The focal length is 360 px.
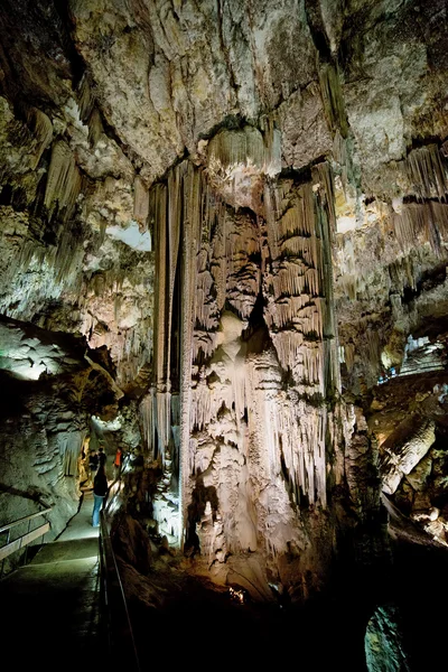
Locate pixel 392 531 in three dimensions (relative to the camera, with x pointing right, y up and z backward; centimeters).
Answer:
(399, -462, -855)

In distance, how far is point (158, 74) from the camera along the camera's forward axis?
21.2 feet

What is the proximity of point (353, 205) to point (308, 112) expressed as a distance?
2.82 m

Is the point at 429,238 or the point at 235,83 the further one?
the point at 429,238

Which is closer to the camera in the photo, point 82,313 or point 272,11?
point 272,11

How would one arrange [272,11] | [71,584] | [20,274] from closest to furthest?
1. [71,584]
2. [272,11]
3. [20,274]

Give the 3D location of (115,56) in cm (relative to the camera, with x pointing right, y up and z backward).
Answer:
(-185, 479, -620)

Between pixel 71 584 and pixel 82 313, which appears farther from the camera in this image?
pixel 82 313

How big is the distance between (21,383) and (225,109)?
733 cm

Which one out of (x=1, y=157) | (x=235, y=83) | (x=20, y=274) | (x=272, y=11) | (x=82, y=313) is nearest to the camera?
(x=272, y=11)

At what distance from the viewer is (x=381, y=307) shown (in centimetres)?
1503

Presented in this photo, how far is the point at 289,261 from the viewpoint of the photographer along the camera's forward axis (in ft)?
25.4

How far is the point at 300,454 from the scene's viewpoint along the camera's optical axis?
679 cm

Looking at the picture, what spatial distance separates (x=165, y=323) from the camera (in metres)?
8.16

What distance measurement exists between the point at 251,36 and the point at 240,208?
11.3 ft

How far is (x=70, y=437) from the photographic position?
26.5ft

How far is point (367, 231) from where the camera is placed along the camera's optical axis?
10305 mm

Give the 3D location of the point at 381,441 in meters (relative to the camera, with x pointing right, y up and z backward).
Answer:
(5.27, -3.54, -12.11)

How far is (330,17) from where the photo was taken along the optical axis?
18.4 ft

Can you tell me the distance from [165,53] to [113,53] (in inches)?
34.4

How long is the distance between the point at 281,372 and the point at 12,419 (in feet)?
17.8

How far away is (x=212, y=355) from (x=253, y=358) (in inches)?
34.9

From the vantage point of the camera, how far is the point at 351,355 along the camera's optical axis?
16.9 meters
